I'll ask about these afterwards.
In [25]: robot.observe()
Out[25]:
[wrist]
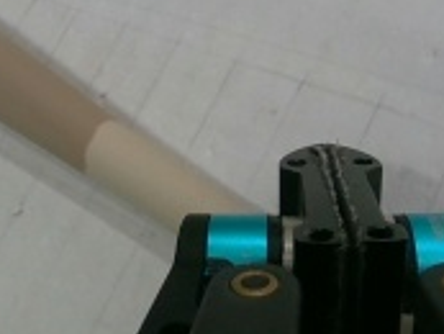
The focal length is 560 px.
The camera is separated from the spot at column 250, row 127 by 13.4cm.
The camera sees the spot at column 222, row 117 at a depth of 13.8cm.
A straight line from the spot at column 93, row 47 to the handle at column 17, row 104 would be 2.7cm long.
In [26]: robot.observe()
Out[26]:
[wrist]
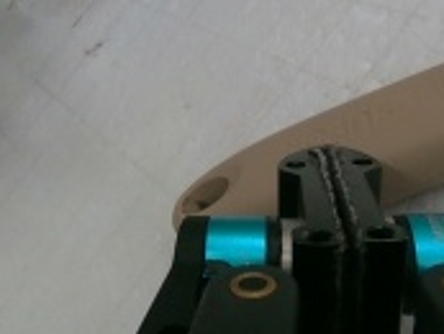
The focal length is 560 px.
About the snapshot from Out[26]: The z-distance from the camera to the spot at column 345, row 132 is 10.1cm.
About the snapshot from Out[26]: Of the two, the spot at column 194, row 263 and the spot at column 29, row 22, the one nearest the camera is the spot at column 194, row 263.
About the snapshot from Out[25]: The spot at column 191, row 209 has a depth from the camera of 11.9cm.
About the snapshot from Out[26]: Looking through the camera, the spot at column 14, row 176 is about 20.6cm away.
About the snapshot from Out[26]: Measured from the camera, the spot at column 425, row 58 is 12.5cm away.
